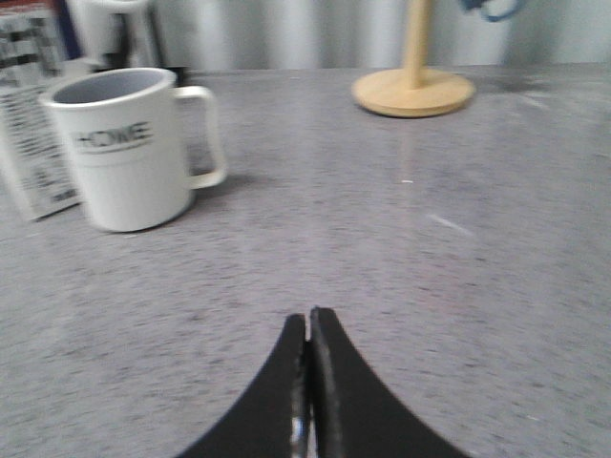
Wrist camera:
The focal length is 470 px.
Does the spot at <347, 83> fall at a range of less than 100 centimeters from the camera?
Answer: Yes.
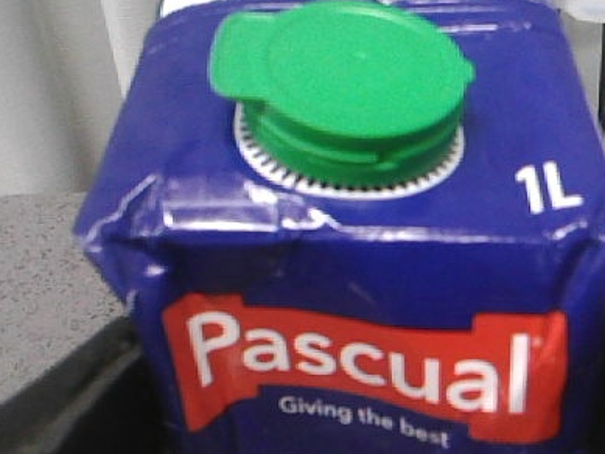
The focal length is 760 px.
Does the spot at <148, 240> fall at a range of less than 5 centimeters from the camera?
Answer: No.
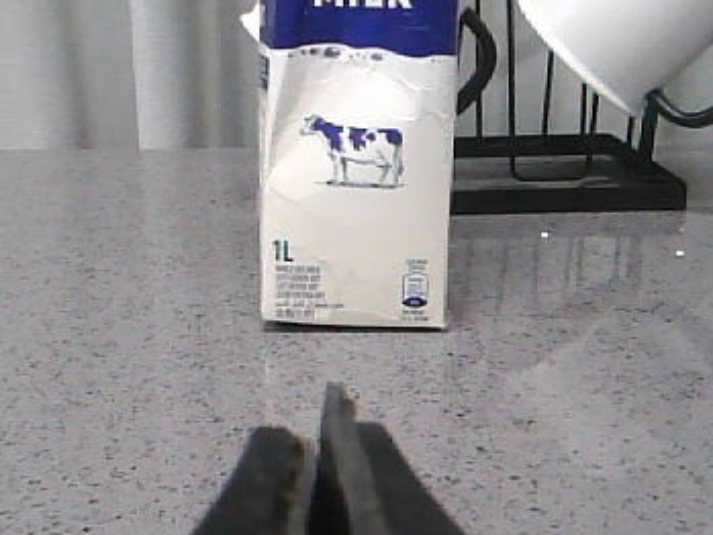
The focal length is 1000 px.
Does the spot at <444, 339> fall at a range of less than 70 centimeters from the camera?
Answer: Yes.
